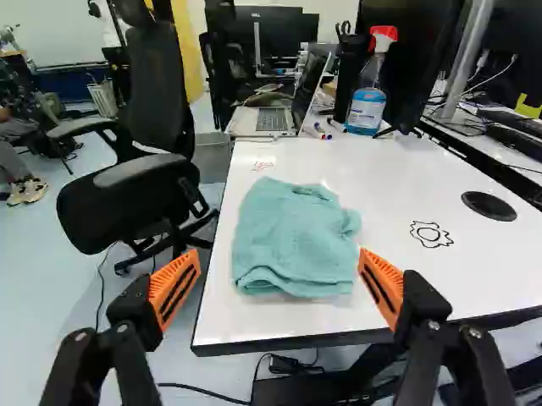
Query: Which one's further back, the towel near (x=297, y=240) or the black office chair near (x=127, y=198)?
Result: The black office chair
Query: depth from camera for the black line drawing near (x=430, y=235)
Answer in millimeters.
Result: 314 mm
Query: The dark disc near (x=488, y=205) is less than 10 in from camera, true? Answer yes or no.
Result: No
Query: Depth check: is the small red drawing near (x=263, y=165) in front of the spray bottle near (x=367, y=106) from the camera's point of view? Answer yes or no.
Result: Yes
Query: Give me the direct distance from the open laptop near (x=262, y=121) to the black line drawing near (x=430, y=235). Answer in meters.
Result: 0.595 m
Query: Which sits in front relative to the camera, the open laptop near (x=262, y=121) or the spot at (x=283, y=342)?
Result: The spot at (x=283, y=342)
